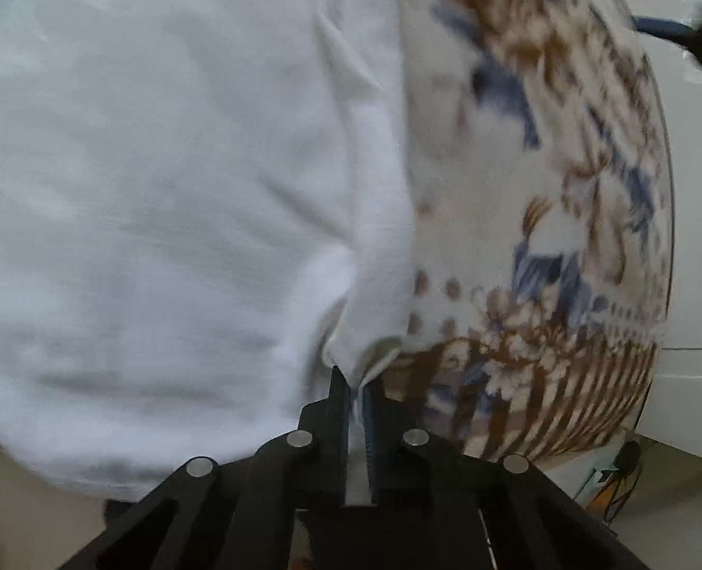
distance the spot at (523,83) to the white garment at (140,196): 7.7 inches.
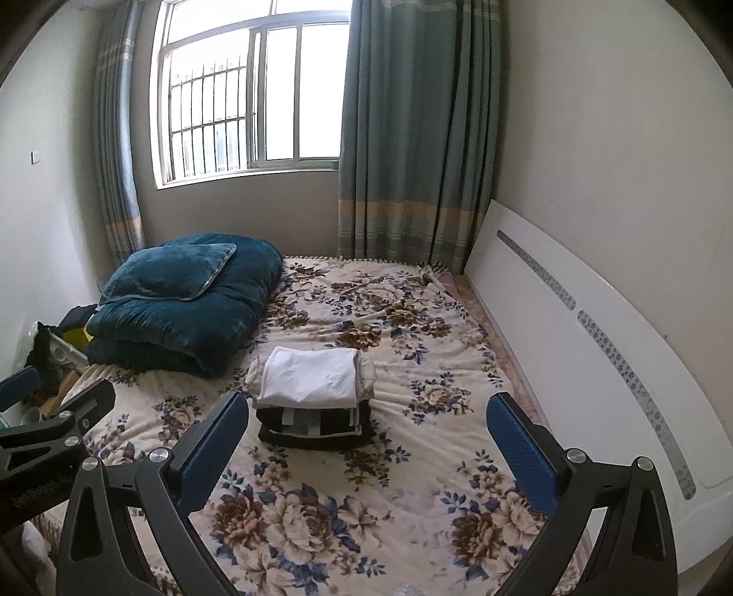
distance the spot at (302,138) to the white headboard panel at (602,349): 69.4 inches.
